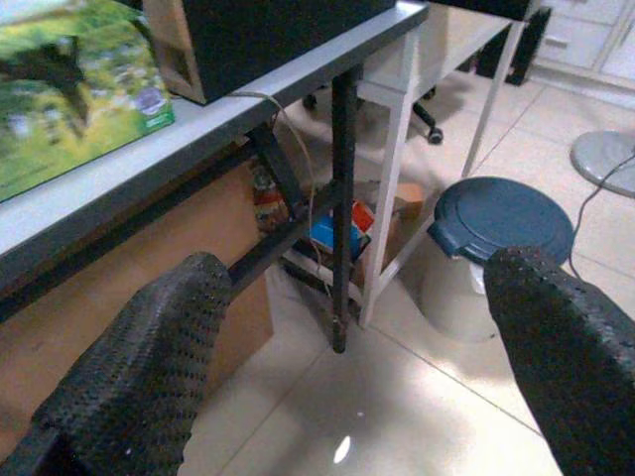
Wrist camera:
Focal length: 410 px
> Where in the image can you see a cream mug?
Cream mug not found.
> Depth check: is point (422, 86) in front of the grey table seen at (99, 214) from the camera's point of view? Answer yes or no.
No.
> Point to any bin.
(501, 218)
